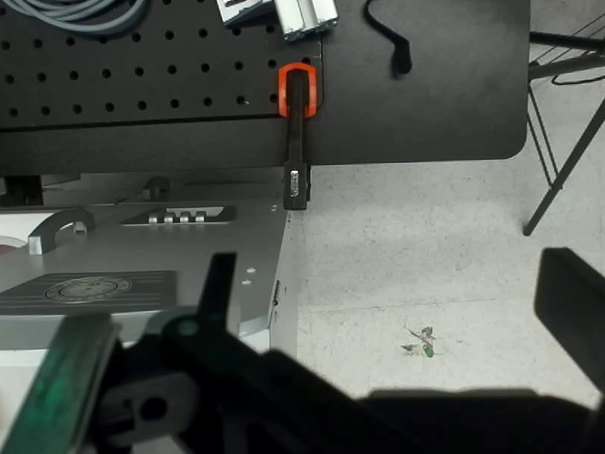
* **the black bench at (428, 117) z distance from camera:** 41 cm
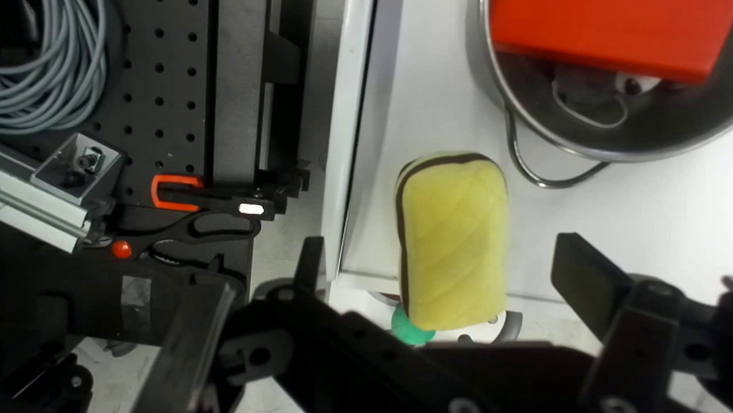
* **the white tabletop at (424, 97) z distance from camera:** 21 cm
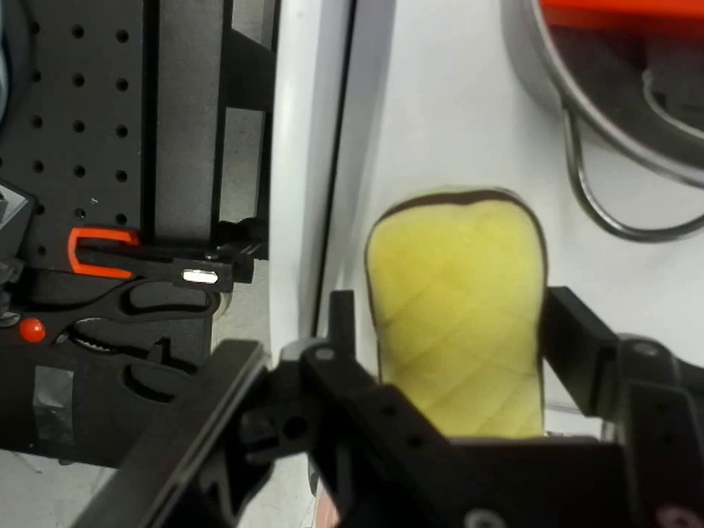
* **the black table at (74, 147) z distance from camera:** 31 cm
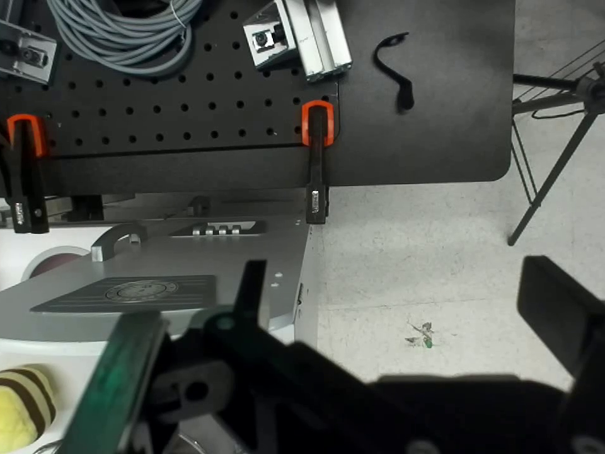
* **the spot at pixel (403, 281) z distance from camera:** 113 cm
